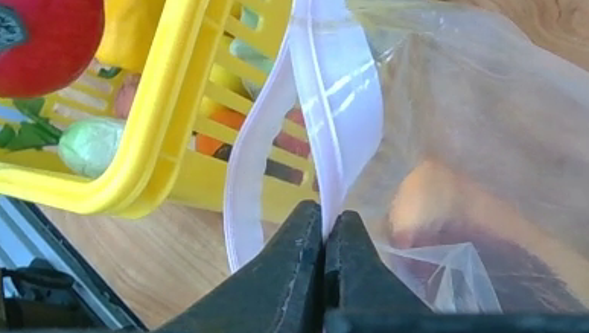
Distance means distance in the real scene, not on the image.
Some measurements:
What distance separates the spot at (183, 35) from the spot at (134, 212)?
~6.9 centimetres

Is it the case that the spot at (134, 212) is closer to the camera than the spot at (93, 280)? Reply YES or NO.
YES

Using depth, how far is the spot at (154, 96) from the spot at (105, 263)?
Straight line: 40.2 centimetres.

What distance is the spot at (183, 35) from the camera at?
Close to 24.8 centimetres.

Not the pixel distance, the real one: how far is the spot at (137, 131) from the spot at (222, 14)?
Around 6.0 centimetres.

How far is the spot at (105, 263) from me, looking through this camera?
About 61.0 centimetres from the camera.

